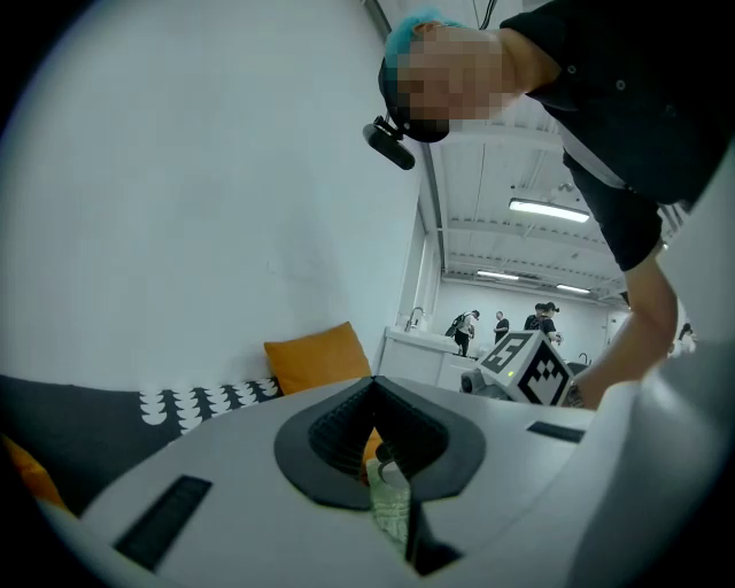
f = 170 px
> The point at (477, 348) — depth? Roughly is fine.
475 centimetres
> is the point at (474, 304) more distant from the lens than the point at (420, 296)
yes
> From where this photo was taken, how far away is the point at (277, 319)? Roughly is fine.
45 centimetres
